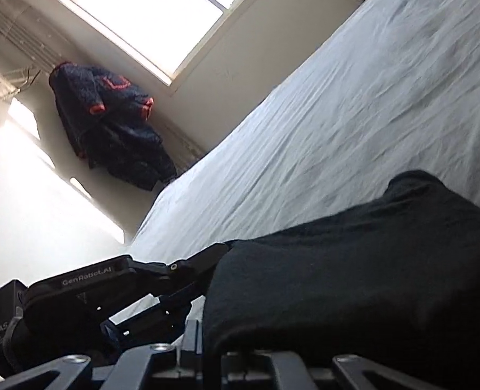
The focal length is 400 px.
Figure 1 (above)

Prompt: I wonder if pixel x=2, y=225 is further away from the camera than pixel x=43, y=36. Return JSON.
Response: {"answer": false}

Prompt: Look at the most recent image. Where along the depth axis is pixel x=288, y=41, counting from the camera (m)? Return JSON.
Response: {"answer_m": 2.51}

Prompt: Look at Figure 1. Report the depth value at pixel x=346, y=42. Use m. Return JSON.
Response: {"answer_m": 1.11}

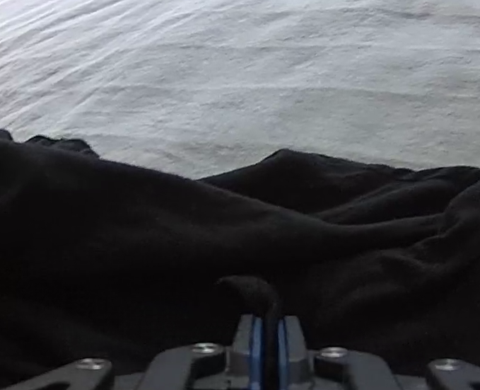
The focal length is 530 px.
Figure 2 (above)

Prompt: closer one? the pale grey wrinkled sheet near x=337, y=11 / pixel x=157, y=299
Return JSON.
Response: {"answer": "pixel x=157, y=299"}

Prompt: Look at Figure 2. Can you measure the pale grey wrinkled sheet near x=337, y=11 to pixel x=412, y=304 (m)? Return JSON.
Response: {"answer_m": 0.30}

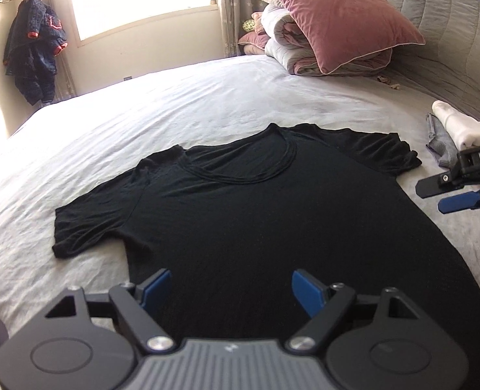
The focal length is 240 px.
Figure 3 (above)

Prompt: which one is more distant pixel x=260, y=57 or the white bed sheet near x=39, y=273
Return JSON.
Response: {"answer": "pixel x=260, y=57"}

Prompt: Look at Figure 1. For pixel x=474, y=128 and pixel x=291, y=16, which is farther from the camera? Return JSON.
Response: {"answer": "pixel x=291, y=16"}

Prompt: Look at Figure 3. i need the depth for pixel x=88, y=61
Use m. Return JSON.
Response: {"answer_m": 1.84}

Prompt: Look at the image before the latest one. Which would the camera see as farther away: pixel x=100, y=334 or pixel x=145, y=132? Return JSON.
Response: {"answer": "pixel x=145, y=132"}

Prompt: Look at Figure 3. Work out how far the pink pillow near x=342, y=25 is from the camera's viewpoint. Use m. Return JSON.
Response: {"answer_m": 0.59}

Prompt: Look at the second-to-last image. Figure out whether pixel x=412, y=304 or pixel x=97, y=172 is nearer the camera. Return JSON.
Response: {"answer": "pixel x=412, y=304"}

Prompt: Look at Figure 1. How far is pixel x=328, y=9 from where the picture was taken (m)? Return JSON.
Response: {"answer_m": 2.33}

